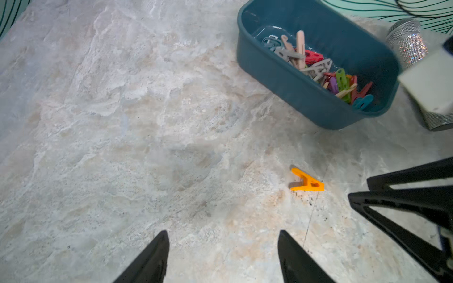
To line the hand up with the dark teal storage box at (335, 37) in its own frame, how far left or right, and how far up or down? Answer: 20.3 cm to the right and 11.9 cm up
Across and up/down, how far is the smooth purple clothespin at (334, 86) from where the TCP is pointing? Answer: 18.3 cm to the right and 4.8 cm up
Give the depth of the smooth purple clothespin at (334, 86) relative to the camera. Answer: about 26.2 cm
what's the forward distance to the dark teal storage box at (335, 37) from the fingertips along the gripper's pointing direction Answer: about 27.3 cm
